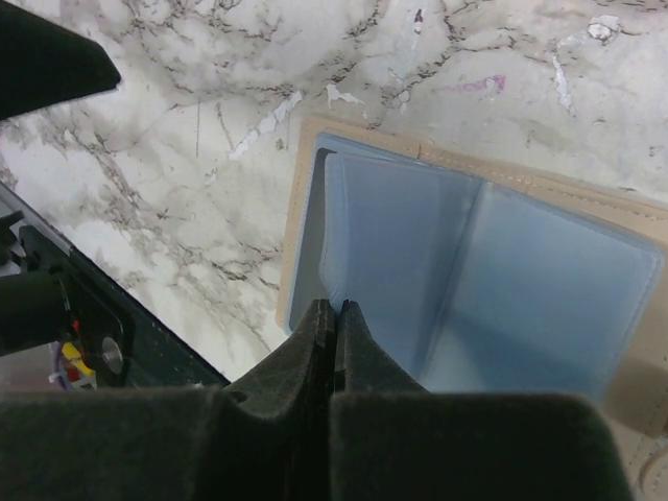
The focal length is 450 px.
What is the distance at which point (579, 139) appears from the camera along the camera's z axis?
0.13 m

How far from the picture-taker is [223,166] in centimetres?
24.3

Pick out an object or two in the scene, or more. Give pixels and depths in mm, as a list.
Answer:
- card holder (535, 281): 141 mm

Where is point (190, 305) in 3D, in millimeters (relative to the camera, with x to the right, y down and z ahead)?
(-89, 34, 287)

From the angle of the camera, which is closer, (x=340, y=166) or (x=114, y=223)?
(x=340, y=166)

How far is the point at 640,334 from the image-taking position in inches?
5.13

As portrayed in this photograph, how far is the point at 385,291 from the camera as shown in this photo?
145mm

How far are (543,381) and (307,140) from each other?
13.5cm

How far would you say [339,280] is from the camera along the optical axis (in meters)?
0.14

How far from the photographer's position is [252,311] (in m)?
0.25

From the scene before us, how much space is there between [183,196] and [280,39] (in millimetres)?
114

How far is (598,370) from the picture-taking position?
0.432 feet

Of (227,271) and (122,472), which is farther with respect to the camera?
(227,271)

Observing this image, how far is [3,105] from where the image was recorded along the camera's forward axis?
5.50 inches

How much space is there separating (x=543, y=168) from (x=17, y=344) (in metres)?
0.39

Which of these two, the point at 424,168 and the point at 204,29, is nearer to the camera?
the point at 424,168

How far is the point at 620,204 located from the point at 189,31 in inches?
8.78

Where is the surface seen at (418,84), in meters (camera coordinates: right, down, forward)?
(0.031, -0.061, 0.164)
